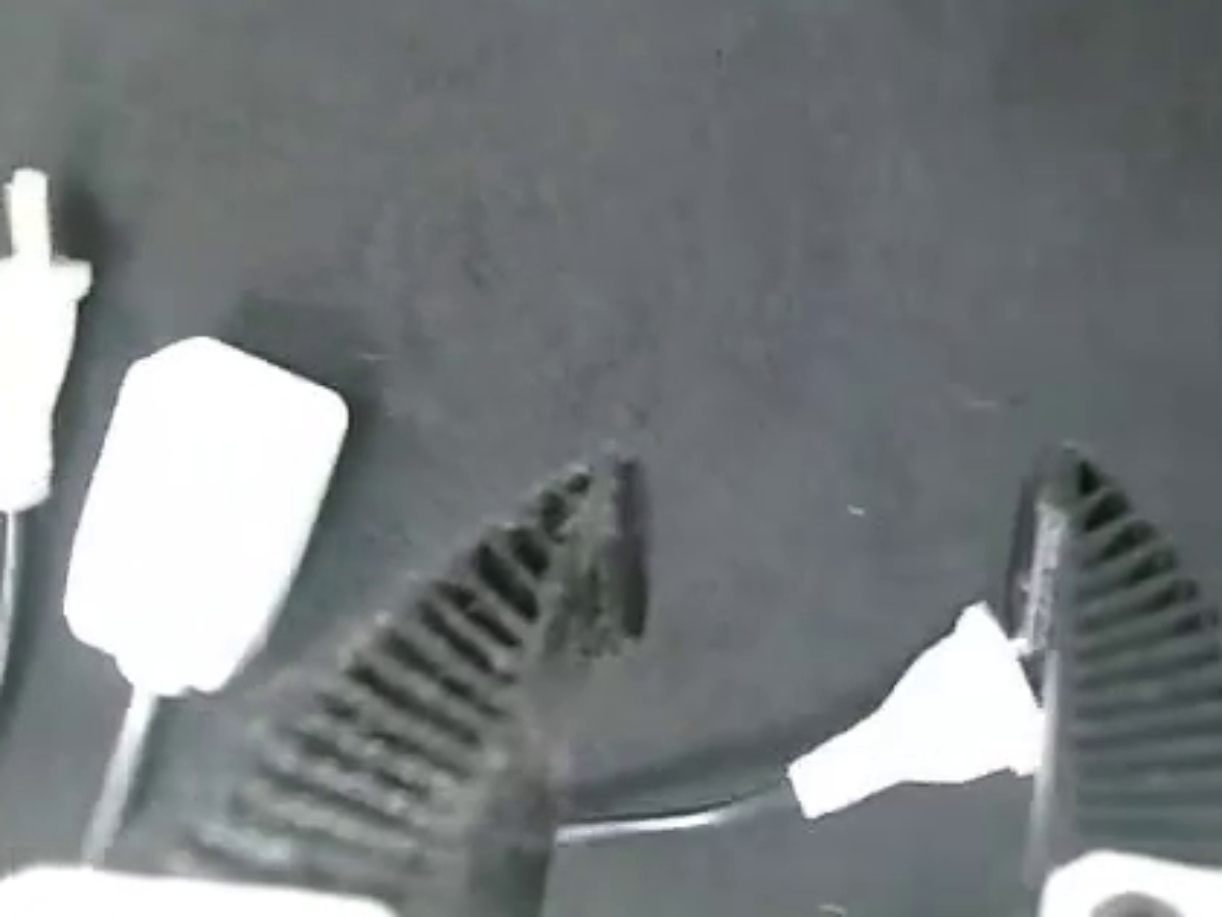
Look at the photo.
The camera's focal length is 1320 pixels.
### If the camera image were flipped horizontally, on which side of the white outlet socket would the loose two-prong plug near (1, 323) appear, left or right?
Right

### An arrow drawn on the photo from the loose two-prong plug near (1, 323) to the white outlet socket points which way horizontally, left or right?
Right

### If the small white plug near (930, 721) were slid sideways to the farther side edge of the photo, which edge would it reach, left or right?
Left

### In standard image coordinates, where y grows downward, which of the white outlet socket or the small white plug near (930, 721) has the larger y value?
The small white plug

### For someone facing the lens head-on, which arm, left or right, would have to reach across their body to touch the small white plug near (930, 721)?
Right

